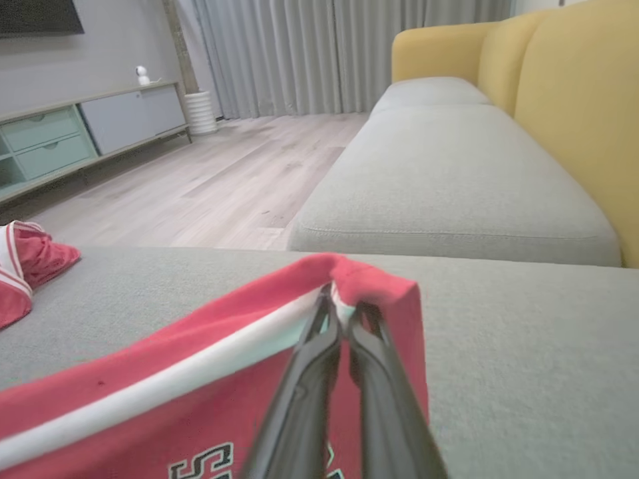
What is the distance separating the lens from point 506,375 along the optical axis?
22.3 cm

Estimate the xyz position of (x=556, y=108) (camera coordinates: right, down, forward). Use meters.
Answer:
(0.623, -0.347, 0.836)

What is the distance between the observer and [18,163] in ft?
5.769

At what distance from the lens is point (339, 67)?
11.166 ft

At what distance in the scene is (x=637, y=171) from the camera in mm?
470

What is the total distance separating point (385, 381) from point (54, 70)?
298.7 centimetres

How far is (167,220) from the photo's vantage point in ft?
5.153

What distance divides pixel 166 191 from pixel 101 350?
1808mm

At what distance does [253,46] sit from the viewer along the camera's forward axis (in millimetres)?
3547

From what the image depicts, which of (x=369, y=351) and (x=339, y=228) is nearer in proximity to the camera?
(x=369, y=351)

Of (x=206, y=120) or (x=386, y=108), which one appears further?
(x=206, y=120)

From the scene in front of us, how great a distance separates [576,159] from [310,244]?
1.999 feet

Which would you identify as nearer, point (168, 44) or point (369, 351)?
point (369, 351)

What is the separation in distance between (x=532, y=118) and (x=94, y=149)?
7.781 ft

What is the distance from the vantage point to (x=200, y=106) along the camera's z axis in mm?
3148

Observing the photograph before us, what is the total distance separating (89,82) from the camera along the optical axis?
2465 millimetres

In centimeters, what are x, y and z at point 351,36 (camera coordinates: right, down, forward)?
(31.3, -194.1, 324.6)

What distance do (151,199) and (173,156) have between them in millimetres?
948

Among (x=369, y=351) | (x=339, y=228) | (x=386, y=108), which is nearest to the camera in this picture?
(x=369, y=351)

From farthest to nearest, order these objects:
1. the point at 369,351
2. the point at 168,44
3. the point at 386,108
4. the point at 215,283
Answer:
the point at 168,44, the point at 386,108, the point at 215,283, the point at 369,351

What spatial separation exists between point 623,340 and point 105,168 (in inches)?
120.13

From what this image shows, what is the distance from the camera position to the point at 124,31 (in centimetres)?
271.5

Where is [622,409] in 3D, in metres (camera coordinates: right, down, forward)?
(0.202, 0.113, 0.190)
